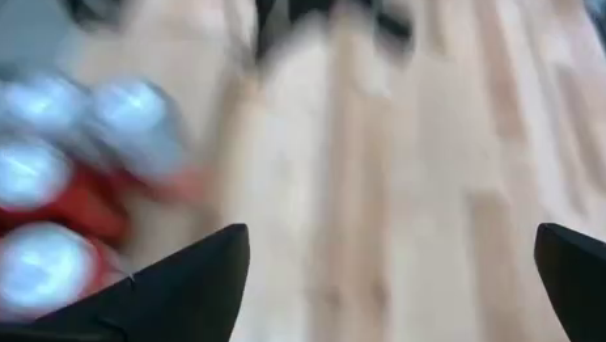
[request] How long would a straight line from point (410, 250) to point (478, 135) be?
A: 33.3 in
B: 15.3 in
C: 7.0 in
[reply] C: 7.0 in
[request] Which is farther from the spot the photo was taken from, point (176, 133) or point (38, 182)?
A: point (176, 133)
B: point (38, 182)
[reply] A: point (176, 133)
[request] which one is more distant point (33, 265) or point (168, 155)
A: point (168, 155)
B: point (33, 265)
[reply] A: point (168, 155)
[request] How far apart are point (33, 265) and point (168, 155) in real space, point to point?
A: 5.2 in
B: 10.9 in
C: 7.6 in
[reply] A: 5.2 in
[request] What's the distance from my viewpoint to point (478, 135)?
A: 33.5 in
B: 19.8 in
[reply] B: 19.8 in
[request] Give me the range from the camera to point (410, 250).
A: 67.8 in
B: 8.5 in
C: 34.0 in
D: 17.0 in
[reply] D: 17.0 in
